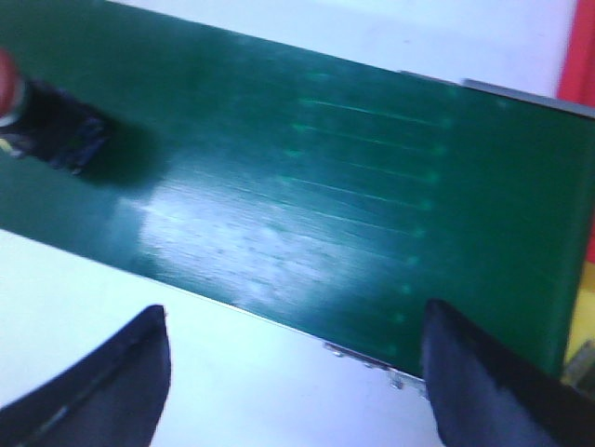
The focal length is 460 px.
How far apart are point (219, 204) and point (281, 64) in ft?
0.28

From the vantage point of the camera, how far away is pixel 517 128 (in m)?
0.24

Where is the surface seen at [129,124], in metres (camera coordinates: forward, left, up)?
(0.258, 0.092, 0.049)

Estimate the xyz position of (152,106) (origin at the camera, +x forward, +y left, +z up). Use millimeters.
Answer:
(258, 79, 59)

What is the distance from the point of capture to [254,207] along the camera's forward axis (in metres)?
0.24

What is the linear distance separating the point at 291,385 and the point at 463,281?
0.13 m

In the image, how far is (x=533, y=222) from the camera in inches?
9.01

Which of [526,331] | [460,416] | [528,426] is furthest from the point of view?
[526,331]

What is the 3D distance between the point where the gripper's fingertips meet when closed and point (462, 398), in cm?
3.9

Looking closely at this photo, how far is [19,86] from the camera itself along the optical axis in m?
0.22

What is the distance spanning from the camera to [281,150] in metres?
0.25

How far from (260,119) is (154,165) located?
63 millimetres

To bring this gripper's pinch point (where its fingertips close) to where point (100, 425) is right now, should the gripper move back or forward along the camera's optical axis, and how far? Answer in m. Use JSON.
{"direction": "back", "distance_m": 0.041}

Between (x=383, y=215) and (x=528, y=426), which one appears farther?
(x=383, y=215)

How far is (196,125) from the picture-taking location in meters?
0.25

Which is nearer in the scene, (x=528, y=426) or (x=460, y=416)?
(x=528, y=426)

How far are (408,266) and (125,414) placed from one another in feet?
0.56

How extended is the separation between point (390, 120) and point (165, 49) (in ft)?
0.44

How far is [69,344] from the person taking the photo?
316 mm

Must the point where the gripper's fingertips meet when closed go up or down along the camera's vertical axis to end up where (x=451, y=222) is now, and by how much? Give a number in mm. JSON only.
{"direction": "up", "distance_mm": 27}

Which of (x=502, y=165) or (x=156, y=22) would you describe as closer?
(x=502, y=165)

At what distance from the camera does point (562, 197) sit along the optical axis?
0.23 meters

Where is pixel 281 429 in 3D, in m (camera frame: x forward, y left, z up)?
(0.291, 0.008, -0.137)

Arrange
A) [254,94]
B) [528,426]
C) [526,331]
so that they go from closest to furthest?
[528,426] → [526,331] → [254,94]

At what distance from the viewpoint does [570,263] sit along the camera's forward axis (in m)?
0.23

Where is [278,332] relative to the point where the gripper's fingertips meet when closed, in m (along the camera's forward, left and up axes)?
(0.184, 0.014, -0.047)

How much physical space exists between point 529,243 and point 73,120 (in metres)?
0.24
